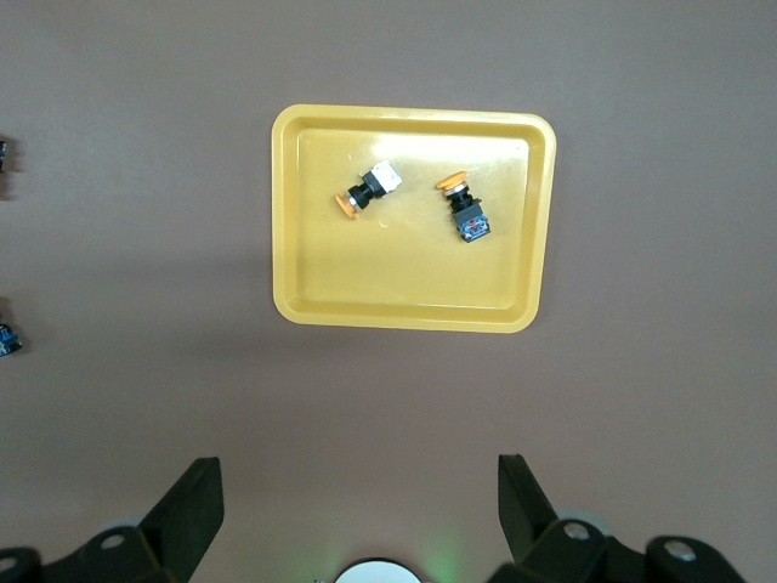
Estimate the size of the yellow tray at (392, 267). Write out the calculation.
Physical span ≈ 33.2 cm
Edges: (272, 212), (547, 225)
Span in pixels = sqrt((547 - 272)^2 + (225 - 212)^2) = 275 px
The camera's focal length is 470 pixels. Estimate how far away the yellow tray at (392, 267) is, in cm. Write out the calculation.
Distance from the camera = focal length * physical span / span in pixels = 470 * 33.2 / 275 = 56.7 cm
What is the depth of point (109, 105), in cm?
57.0
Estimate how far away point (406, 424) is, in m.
0.65
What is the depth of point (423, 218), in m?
0.59
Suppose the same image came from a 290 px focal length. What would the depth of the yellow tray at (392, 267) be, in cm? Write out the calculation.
Distance from the camera = focal length * physical span / span in pixels = 290 * 33.2 / 275 = 35.0 cm
